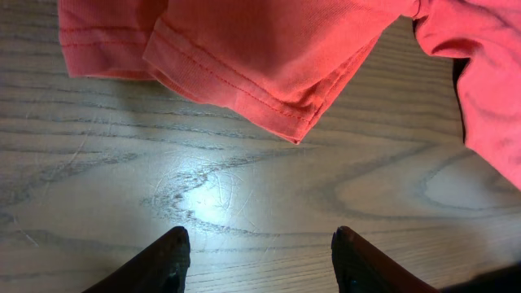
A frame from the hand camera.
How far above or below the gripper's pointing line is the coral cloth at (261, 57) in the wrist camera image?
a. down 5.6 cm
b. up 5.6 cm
b
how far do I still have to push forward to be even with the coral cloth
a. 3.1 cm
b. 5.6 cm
b
